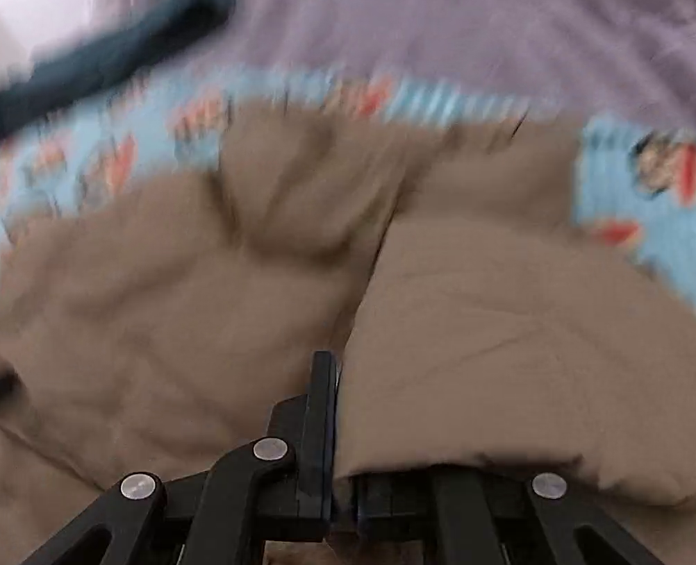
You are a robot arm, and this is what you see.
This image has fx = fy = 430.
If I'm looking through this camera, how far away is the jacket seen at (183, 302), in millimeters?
227 millimeters
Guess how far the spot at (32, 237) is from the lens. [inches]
10.4 inches
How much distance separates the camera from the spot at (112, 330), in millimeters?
222 millimeters
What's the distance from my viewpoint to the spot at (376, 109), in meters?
0.318 meters
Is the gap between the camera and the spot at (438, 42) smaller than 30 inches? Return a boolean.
true
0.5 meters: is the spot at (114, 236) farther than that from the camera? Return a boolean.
false
